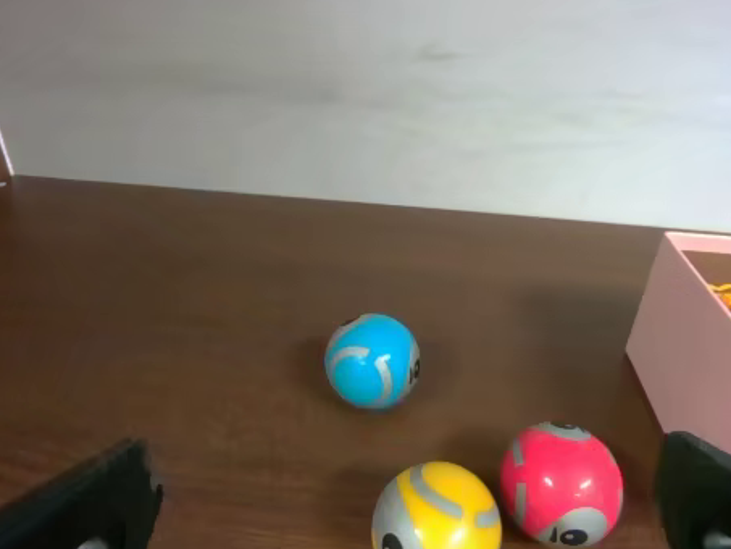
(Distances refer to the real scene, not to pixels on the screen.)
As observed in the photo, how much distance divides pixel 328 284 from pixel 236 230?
0.15 m

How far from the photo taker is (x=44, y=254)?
1.749ft

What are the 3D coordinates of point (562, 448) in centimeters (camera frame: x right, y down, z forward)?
(9.5, 8.4, 24.5)

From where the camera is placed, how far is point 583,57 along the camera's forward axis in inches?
20.70

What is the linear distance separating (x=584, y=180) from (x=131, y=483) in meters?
0.59

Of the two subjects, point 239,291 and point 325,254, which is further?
point 325,254

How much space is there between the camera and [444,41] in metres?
0.55

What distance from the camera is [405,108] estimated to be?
586mm

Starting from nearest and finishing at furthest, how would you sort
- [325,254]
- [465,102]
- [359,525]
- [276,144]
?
[359,525] → [325,254] → [465,102] → [276,144]

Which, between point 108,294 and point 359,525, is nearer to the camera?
point 359,525

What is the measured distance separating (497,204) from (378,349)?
0.36 m

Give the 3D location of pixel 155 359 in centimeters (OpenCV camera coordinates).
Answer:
(-15.1, 6.2, 39.4)

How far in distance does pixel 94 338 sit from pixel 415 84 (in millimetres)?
398

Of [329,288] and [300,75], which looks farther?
[300,75]

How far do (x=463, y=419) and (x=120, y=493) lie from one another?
0.28 metres

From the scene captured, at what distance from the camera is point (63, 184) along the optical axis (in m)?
0.70

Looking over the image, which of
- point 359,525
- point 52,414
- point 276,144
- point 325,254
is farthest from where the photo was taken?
point 276,144

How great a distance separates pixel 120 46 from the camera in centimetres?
61.5

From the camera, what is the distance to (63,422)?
0.34 metres

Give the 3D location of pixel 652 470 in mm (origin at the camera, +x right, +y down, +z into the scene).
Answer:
(172, 118, 297)

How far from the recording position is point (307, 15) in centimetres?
56.0

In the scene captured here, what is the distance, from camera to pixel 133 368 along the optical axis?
1.265 ft

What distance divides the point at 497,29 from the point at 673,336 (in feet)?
1.20
